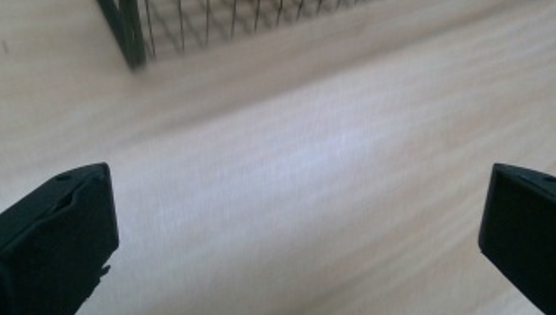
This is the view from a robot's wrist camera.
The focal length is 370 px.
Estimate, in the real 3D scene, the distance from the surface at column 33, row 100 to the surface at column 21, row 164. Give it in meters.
0.031 metres
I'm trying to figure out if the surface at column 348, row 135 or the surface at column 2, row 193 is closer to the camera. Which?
the surface at column 2, row 193
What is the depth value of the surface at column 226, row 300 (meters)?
0.127 metres
